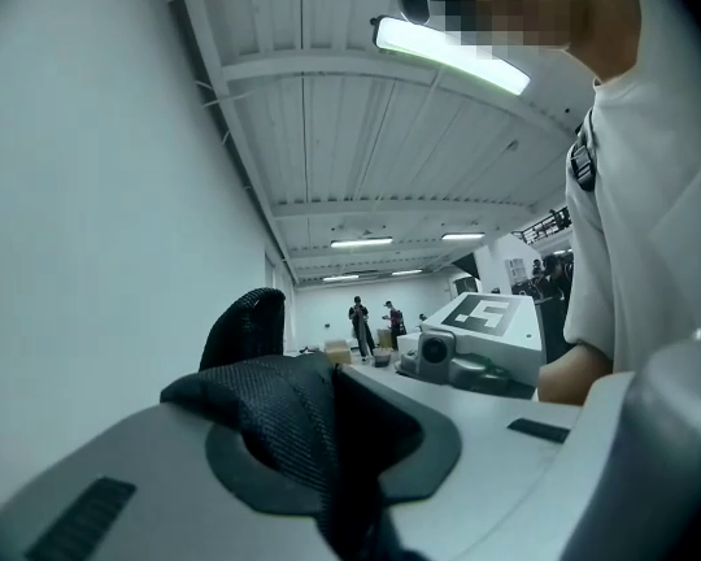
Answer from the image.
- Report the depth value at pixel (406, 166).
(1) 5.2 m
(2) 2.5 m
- 2
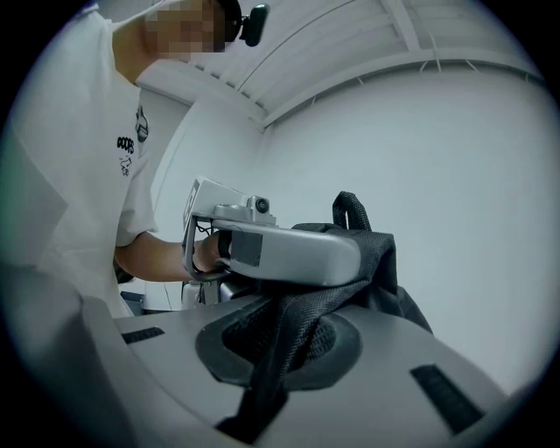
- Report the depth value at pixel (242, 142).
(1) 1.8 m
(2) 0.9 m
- 1
